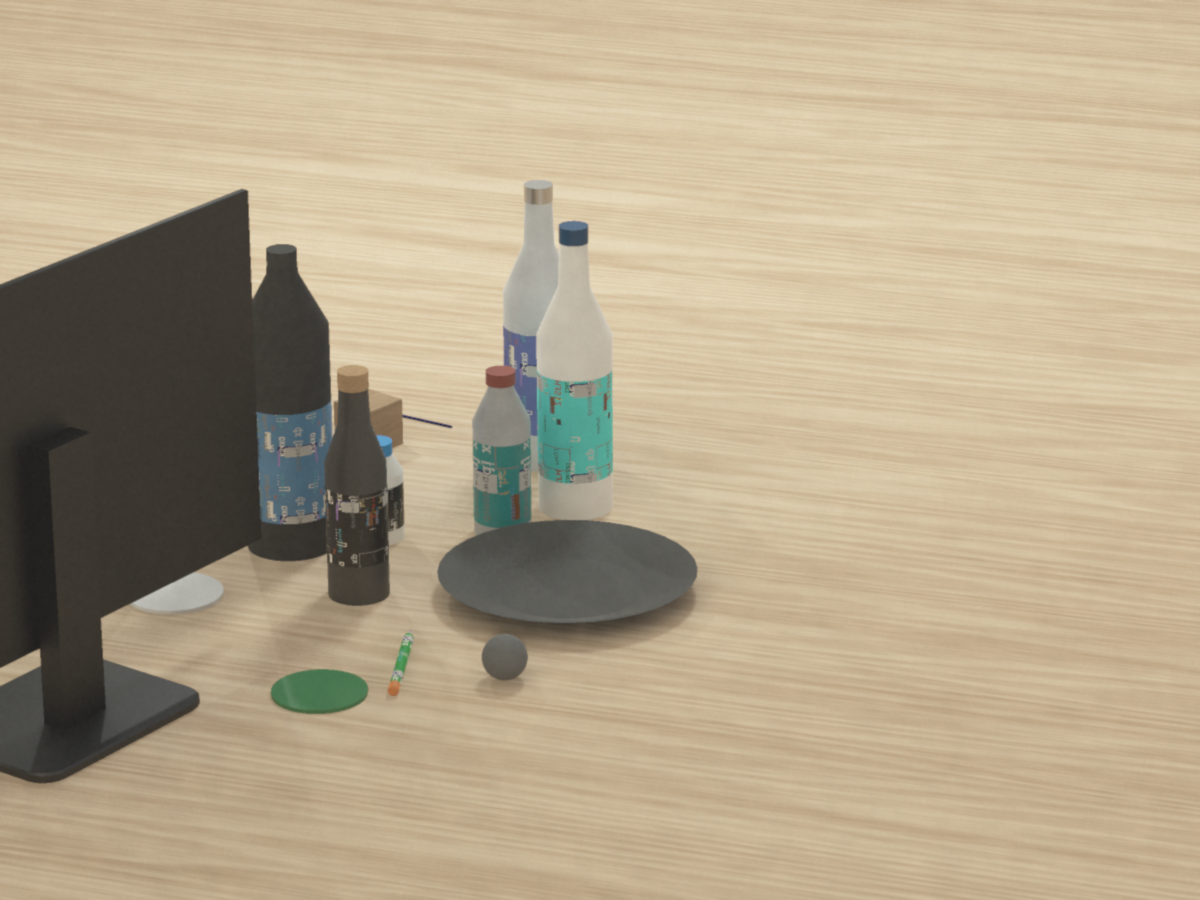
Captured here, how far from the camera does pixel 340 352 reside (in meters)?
4.738

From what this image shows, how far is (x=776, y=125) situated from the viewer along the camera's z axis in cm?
551.6

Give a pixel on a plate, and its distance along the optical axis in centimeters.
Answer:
(567, 571), 415.2 centimeters

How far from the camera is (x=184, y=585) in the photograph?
4.125m

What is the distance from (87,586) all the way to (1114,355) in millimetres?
1402

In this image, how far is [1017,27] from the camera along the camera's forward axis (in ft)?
19.472

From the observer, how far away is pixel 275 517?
417.3 cm

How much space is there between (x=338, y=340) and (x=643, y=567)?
0.748 m

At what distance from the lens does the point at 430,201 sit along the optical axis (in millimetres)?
5233

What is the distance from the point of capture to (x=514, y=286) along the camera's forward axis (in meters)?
4.347

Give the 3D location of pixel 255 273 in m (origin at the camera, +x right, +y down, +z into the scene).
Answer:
(-0.405, -0.207, 4.987)

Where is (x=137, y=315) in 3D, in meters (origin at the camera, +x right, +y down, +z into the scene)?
(-0.415, -0.121, 3.809)

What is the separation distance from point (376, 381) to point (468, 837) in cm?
110.8

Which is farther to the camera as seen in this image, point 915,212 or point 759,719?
point 915,212

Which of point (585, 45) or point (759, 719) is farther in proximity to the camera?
point (585, 45)

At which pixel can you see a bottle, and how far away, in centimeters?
(356, 499), 404.6 centimeters

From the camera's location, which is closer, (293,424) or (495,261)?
(293,424)

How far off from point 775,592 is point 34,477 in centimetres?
77.7

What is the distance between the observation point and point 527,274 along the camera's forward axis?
433.9 centimetres
